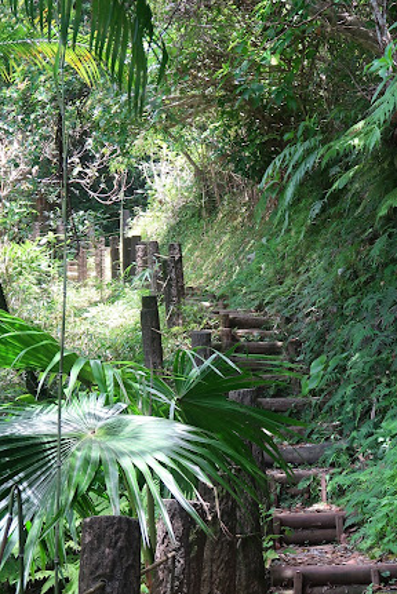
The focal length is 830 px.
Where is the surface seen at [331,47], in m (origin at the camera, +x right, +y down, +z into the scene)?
(1.47, -2.75, 9.29)

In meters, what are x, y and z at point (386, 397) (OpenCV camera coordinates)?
(1.70, 0.91, 7.45)

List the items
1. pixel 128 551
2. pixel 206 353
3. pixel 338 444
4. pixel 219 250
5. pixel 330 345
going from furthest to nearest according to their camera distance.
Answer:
pixel 219 250
pixel 330 345
pixel 338 444
pixel 206 353
pixel 128 551

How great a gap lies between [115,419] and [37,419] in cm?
26

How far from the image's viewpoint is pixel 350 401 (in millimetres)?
7779

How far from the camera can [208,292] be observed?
13.2 meters

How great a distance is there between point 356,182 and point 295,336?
2.02 metres

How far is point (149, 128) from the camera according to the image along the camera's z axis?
12446mm

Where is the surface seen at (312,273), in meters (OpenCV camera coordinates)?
(1.38, -0.28, 10.09)

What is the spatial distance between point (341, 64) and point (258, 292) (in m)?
3.43

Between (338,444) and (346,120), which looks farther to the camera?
(346,120)

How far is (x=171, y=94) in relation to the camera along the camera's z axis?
1133cm

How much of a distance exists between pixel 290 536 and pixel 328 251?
13.4ft

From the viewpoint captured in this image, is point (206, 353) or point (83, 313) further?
point (83, 313)

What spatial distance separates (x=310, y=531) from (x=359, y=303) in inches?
108

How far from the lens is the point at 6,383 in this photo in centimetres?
898

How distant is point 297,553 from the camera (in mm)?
6312

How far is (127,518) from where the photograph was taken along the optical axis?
229cm

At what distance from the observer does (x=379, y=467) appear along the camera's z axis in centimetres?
645

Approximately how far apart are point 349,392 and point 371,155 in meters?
2.32

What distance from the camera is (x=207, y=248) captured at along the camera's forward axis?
50.7ft

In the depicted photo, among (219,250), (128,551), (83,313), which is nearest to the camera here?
(128,551)

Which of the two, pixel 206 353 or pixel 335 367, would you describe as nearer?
pixel 206 353
